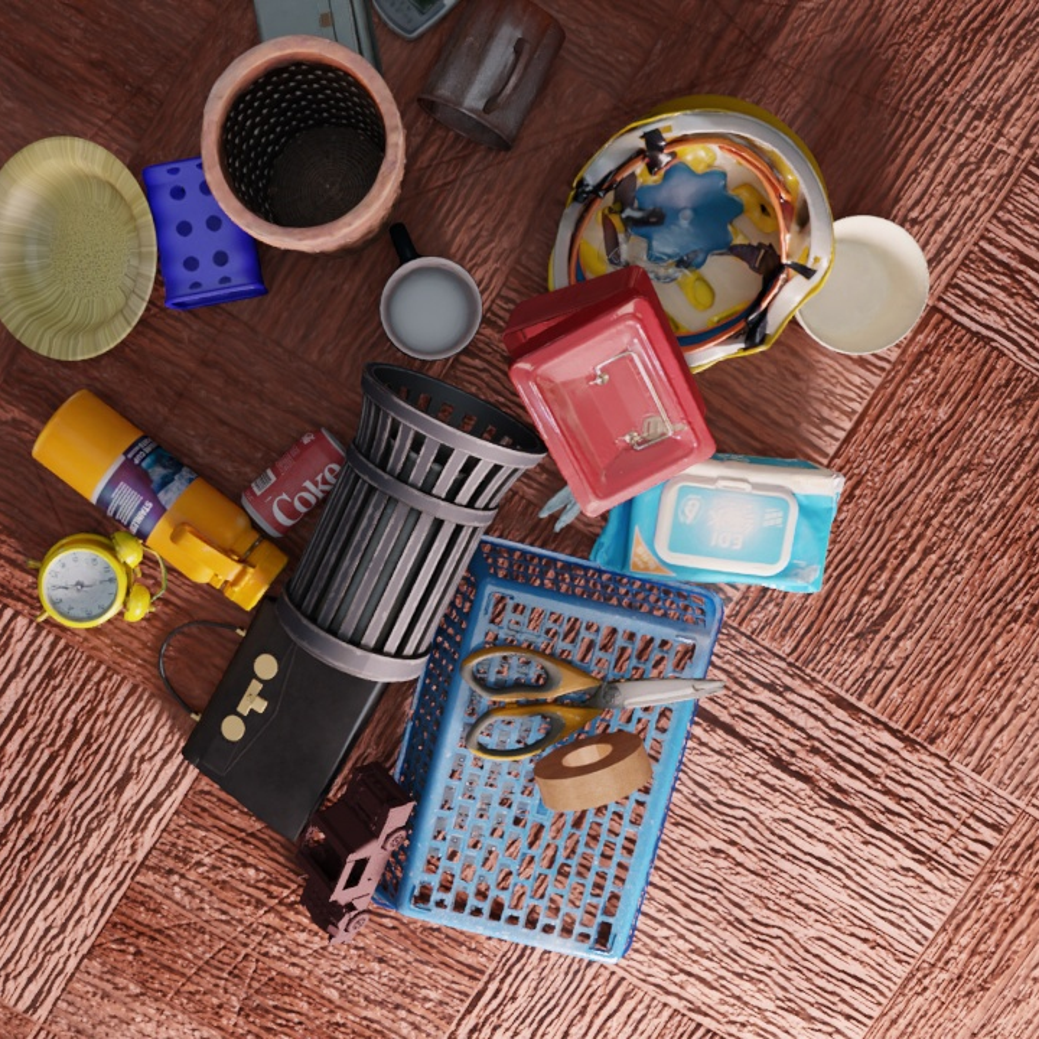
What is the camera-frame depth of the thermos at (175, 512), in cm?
114.7
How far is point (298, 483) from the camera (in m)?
1.138
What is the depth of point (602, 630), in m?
1.131
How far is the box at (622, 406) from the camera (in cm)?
108.0
